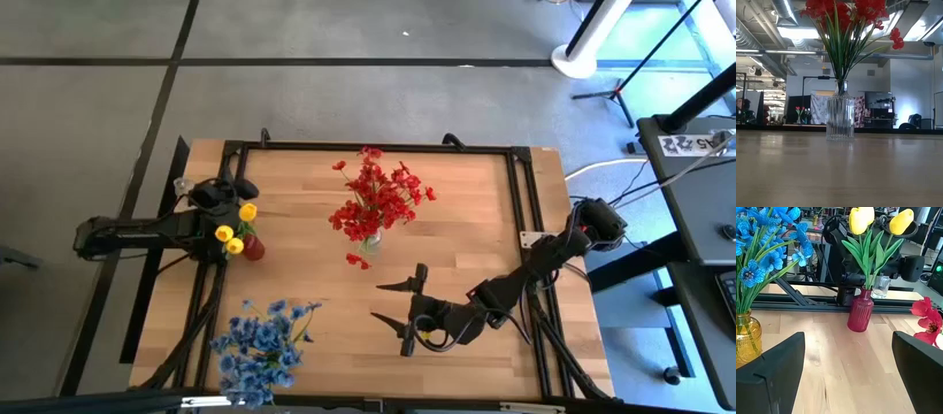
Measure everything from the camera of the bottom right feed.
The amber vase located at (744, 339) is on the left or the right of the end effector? That's left.
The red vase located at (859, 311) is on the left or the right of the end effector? That's right.
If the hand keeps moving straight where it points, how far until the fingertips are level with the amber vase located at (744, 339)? About 20.3 cm.
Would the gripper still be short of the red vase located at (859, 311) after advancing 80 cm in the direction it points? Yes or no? No
